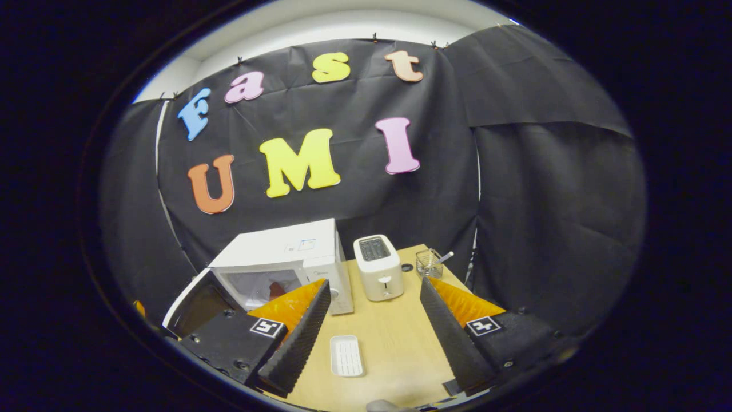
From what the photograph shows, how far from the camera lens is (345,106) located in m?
0.747

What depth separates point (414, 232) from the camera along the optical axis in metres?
0.941

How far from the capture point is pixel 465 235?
3.307 feet

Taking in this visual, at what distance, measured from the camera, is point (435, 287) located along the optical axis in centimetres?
11.7

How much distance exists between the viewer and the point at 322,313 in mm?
111

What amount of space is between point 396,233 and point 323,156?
1.846ft

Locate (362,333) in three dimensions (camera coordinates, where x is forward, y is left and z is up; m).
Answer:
(0.400, 0.019, -0.389)

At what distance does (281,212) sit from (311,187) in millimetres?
201

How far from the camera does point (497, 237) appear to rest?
2.748 ft

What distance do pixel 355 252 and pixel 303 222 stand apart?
379 mm

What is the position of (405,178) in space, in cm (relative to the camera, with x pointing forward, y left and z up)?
(86.6, -17.9, 17.6)

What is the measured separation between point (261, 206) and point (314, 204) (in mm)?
263

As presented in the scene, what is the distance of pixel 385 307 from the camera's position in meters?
0.493

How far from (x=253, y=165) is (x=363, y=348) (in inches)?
35.64

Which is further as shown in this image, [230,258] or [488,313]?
[230,258]

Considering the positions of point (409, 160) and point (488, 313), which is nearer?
point (488, 313)

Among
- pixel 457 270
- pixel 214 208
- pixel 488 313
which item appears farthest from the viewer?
pixel 457 270

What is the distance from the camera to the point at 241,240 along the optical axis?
545 mm

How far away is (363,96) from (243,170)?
0.708 m

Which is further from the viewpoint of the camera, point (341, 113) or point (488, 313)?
point (341, 113)

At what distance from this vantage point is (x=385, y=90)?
0.741 m

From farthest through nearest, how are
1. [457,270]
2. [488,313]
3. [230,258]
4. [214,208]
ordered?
[457,270]
[214,208]
[230,258]
[488,313]

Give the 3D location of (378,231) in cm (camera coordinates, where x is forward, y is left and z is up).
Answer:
(90.6, -4.8, -11.9)
